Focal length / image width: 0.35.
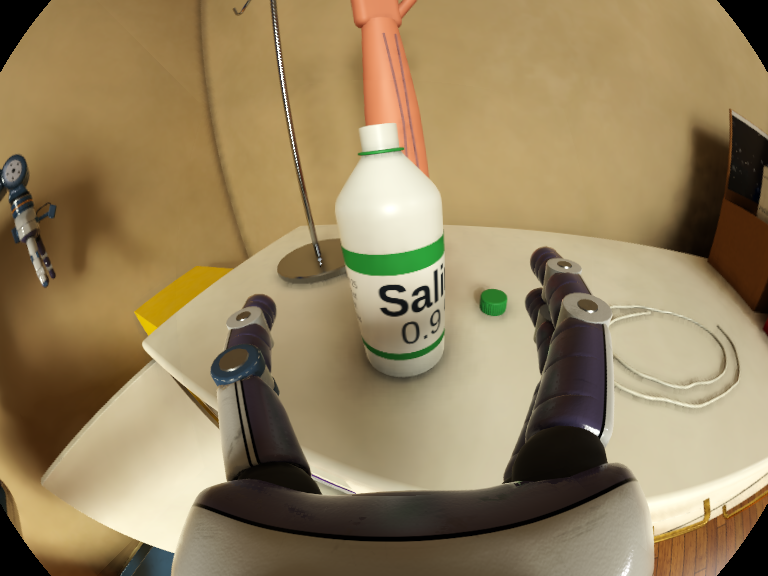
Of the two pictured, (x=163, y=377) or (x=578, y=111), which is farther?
(x=578, y=111)

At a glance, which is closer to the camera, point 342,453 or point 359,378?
point 342,453

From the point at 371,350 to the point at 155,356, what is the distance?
12.70 inches

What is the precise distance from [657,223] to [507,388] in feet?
2.076

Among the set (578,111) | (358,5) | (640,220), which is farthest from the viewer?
(640,220)

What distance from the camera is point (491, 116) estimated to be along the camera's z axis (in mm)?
441

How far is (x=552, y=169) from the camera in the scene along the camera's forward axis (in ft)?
1.471

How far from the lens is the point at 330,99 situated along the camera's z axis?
0.534m

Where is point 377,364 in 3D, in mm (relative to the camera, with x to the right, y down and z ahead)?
(-5, 64, 216)

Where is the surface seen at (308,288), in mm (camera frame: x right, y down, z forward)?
(-107, 1, 366)

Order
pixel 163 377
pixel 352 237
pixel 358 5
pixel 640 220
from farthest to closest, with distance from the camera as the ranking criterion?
pixel 640 220 > pixel 163 377 > pixel 358 5 > pixel 352 237

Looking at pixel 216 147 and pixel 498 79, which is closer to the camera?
pixel 498 79

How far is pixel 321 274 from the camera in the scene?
0.373m

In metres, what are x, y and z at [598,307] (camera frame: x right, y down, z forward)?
(0.065, 0.006, 0.062)

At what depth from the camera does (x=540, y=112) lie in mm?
394

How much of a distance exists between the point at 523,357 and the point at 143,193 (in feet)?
3.114

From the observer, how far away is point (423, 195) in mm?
145

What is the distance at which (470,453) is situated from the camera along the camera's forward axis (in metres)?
0.147

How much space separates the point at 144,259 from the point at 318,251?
0.616 metres

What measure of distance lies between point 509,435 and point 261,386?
0.166 meters

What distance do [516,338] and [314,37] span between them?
0.774 meters

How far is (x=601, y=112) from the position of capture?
330mm

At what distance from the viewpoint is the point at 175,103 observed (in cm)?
51.8
